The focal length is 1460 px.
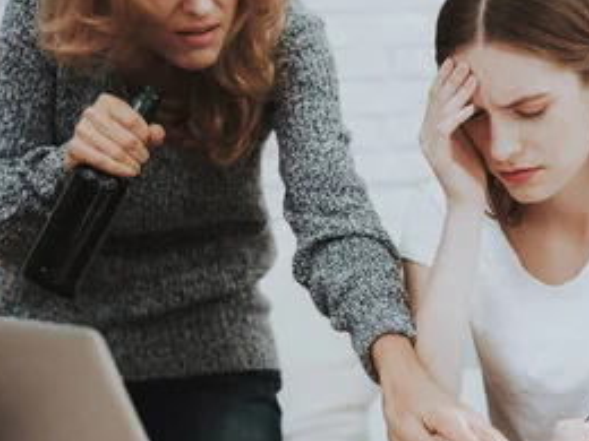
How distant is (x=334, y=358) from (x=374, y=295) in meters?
1.37

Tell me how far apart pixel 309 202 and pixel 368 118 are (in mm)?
1502

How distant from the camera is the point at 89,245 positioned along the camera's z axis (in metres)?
1.57

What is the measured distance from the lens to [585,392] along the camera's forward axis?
1703 mm

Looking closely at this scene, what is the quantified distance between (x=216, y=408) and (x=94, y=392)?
1.05 m

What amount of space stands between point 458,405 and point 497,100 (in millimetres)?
428

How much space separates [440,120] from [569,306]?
10.8 inches

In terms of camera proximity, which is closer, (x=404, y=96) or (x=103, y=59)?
(x=103, y=59)

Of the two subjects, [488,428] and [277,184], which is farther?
[277,184]

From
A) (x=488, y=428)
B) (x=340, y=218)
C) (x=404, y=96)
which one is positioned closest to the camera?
(x=488, y=428)

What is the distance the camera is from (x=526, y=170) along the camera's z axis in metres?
1.69

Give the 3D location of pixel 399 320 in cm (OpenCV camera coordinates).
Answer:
(11, 11, 156)

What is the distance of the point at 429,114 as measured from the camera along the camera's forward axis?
5.75 ft

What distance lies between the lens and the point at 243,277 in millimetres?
1986

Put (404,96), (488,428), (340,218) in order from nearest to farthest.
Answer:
1. (488,428)
2. (340,218)
3. (404,96)

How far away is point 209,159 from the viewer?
73.8 inches

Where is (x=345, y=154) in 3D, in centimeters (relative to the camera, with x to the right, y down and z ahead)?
(6, -8, 175)

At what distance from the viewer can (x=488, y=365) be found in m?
1.79

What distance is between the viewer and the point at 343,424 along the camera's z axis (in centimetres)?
276

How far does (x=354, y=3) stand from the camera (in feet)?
10.5

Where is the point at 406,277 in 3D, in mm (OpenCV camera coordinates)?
(141, 71, 1828)

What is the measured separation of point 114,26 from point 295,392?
1286mm

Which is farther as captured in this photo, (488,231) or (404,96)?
(404,96)
